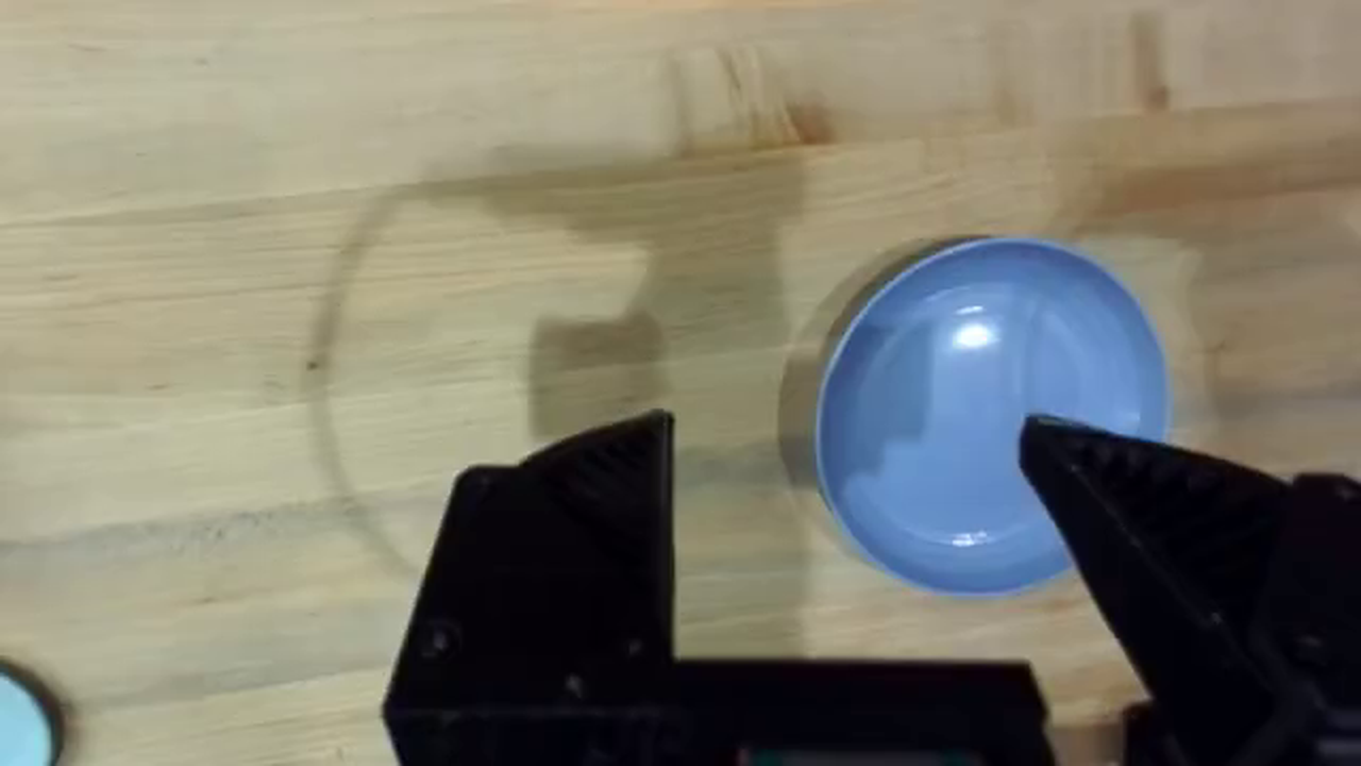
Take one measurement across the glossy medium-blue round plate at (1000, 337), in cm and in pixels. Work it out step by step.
Actual size ≈ 17.5 cm
Opposite edges: (875, 560), (1091, 262)
Size in the image = √((1091 - 875)² + (560 - 262)²) = 368 px
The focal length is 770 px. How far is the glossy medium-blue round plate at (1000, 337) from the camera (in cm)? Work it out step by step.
Depth = focal length · actual size / size in the image = 770 · 17.5 / 368 = 36.6 cm
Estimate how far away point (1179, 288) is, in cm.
39.0
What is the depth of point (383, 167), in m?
0.345
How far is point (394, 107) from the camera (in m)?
0.341
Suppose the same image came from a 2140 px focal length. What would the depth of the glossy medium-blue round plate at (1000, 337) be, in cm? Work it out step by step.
Depth = focal length · actual size / size in the image = 2140 · 17.5 / 368 = 101.8 cm
